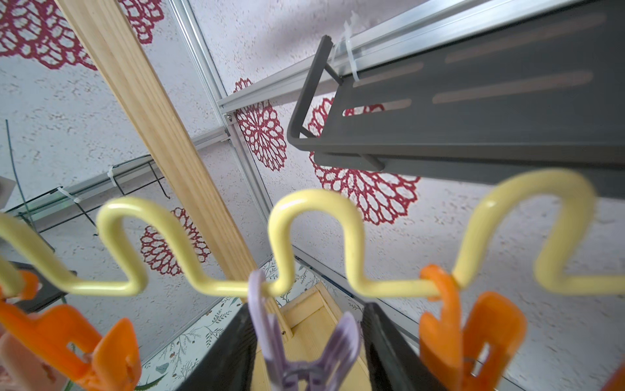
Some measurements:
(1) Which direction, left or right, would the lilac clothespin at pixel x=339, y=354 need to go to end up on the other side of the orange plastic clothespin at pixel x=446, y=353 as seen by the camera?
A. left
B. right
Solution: B
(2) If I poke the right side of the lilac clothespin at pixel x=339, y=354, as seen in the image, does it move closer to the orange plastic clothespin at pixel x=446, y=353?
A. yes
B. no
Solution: B
